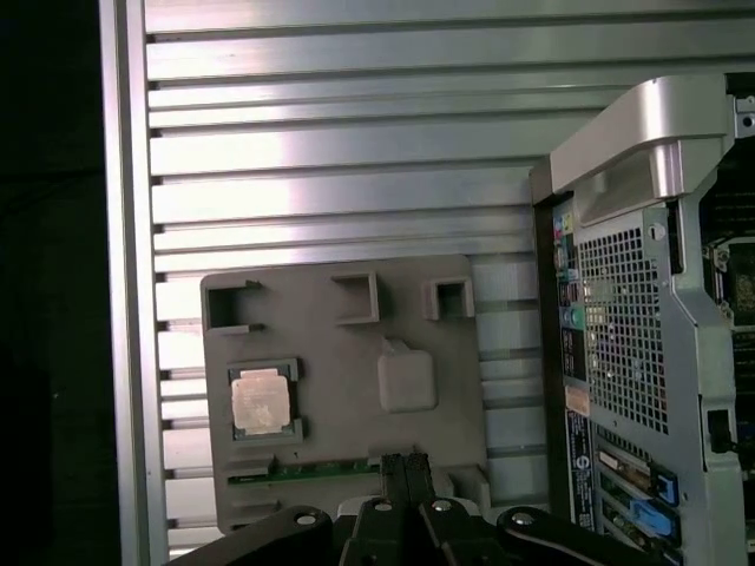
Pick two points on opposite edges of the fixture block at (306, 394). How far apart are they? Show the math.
Actual size ≈ 21.6 cm
Edge pixels: (209, 401), (480, 384)
Size in the image = √((480 - 209)² + (401 - 384)²) = 272 px
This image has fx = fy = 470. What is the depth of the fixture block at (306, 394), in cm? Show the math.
Distance = focal length · actual size / size in the image = 470 · 21.6 / 272 = 37.3 cm
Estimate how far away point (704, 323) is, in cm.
21.4
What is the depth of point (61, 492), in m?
1.18
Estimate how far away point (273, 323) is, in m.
0.37
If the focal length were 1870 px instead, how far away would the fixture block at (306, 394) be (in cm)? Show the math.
Distance = focal length · actual size / size in the image = 1870 · 21.6 / 272 = 148.5 cm
